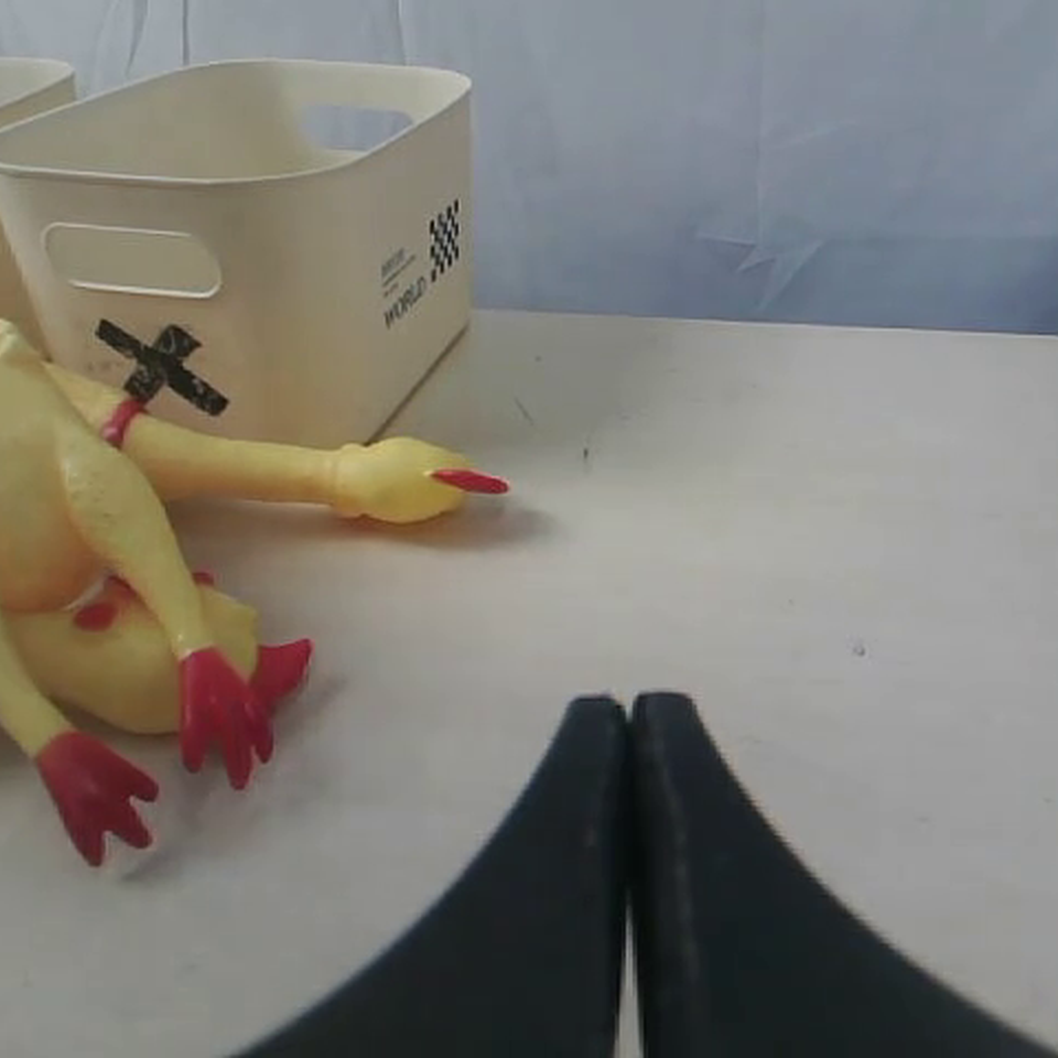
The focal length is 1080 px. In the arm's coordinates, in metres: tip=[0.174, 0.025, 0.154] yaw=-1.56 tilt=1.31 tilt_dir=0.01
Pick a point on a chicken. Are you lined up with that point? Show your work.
Chicken: at (51, 474)
Spot straight below the gripper: below the image
Error right in the image ≈ -0.189 m
Error up in the image ≈ 0.221 m
Image right, in the arm's axes = (cos(yaw), sin(yaw)) = (cos(-1.56), sin(-1.56)) = (0.011, -1.000)
Image up, in the arm's axes = (-sin(yaw), cos(yaw)) = (1.000, 0.011)
Move = error right * image right + error up * image up = -0.189 * (0.011, -1.000) + 0.221 * (1.000, 0.011) = (0.219, 0.191) m
New position = tip + move = (0.174, 0.025) + (0.219, 0.191) = (0.393, 0.216) m
Length of the move = sqrt(0.219^2 + 0.191^2) = 0.291 m
Lined up (within 0.02 m)? 0.291 >= 0.02, so no
